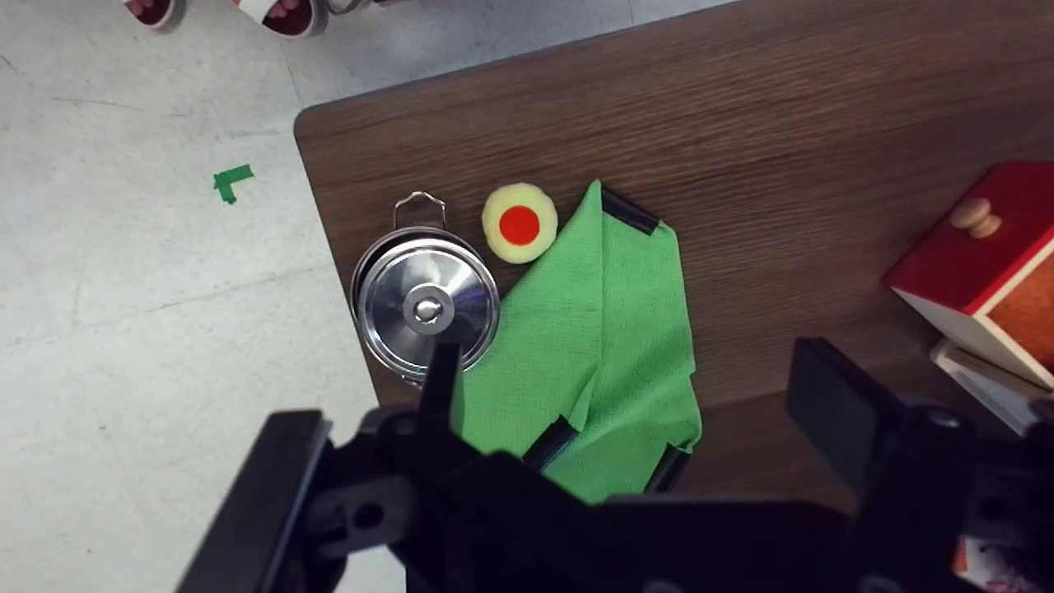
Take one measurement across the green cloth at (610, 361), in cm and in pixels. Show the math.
True size ≈ 17.8 cm
Edge pixels: (507, 294), (701, 421)
Size in the image = √((701 - 507)² + (421 - 294)²) = 232 px
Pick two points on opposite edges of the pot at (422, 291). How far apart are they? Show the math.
True size ≈ 10.2 cm
Edge pixels: (360, 334), (478, 254)
Size in the image = √((478 - 360)² + (334 - 254)²) = 143 px
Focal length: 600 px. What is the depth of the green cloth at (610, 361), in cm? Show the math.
Depth = focal length · true size / size in the image = 600 · 17.8 / 232 = 46.0 cm
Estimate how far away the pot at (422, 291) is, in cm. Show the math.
Depth = focal length · true size / size in the image = 600 · 10.2 / 143 = 42.8 cm
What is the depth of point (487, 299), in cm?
43.1
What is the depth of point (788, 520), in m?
0.091
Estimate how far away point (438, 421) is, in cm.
12.0
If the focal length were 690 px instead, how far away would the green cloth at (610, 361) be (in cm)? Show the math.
Depth = focal length · true size / size in the image = 690 · 17.8 / 232 = 52.9 cm
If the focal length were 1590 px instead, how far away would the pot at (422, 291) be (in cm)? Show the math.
Depth = focal length · true size / size in the image = 1590 · 10.2 / 143 = 113.4 cm
